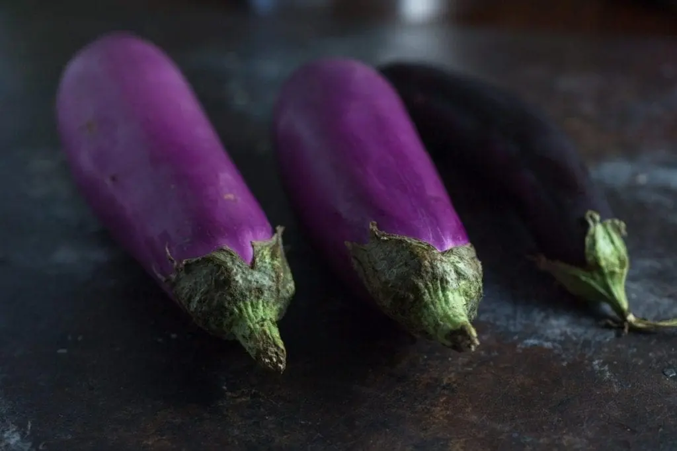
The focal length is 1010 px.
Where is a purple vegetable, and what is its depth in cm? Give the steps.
Location: (172, 192)
Endpoints: (83, 51), (283, 368)
Apparent span = √((283 - 83)² + (368 - 51)²) = 375 px
Physical span ≈ 14.6 cm
Distance from the camera = focal length × physical span / apparent span = 1010 × 14.6 / 375 = 39.3 cm
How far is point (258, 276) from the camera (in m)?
0.363
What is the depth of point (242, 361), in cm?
38.7
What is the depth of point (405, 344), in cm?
39.6
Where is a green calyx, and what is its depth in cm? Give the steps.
Location: (238, 297)
Endpoints: (167, 252), (285, 348)
Apparent span = √((285 - 167)² + (348 - 252)²) = 152 px
Physical span ≈ 5.4 cm
Distance from the camera = focal length × physical span / apparent span = 1010 × 5.4 / 152 = 35.9 cm
